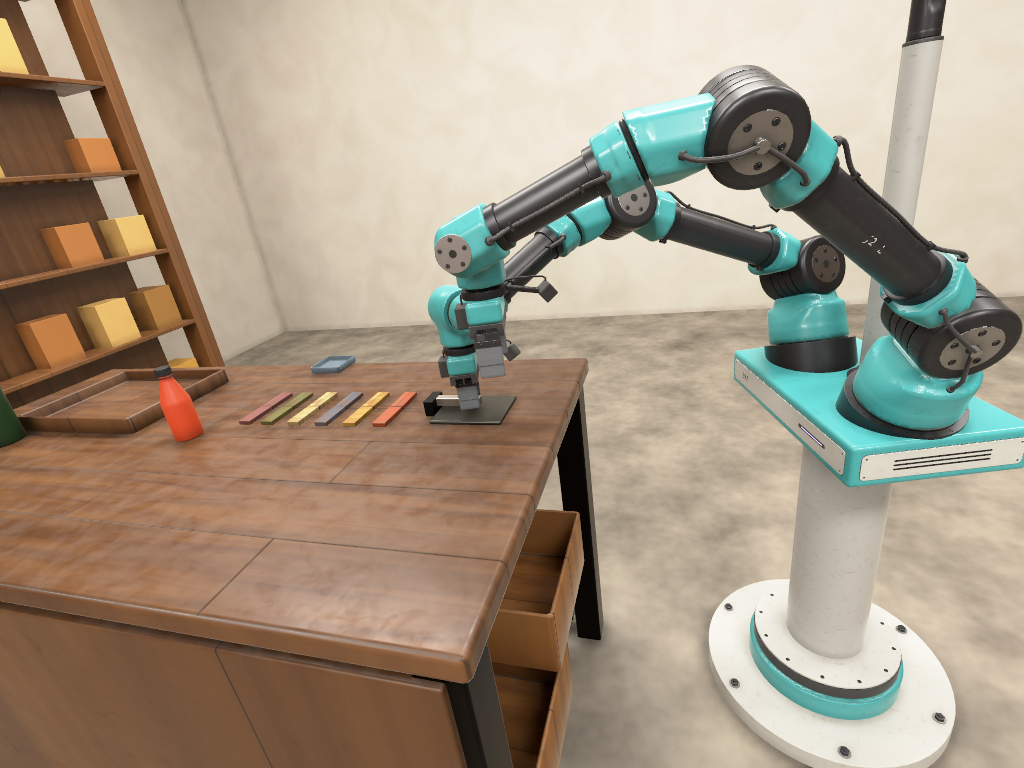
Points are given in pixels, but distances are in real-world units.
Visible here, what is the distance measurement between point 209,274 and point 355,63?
219.3 cm

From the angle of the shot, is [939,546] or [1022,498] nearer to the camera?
[939,546]

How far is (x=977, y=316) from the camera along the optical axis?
2.308 ft

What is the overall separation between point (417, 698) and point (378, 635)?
0.285 ft

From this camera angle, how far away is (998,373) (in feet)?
8.788

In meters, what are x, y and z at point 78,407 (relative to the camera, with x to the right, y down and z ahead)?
(-1.154, 0.063, 1.391)

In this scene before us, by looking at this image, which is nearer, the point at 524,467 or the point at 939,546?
the point at 524,467

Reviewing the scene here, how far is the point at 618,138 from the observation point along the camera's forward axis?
590mm

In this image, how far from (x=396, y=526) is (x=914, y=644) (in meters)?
1.419

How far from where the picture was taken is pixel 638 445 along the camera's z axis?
8.198ft

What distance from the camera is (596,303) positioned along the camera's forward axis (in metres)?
4.484

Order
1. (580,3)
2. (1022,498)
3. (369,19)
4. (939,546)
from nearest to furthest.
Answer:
(939,546) → (1022,498) → (580,3) → (369,19)

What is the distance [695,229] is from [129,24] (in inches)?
197.95

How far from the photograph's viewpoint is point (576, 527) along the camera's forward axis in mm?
1127

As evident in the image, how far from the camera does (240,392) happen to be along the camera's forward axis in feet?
4.464

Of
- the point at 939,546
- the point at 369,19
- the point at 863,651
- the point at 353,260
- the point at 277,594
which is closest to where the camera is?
the point at 277,594

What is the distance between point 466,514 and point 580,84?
12.964 feet

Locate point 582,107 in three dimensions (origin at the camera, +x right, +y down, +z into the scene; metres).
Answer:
(0.526, -2.065, 3.903)

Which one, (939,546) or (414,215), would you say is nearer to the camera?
(939,546)

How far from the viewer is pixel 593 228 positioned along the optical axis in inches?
38.03

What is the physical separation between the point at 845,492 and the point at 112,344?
3489mm

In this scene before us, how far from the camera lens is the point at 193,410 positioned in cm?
112.0

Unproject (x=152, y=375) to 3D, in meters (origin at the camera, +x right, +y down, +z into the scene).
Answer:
(-1.045, -0.025, 1.519)
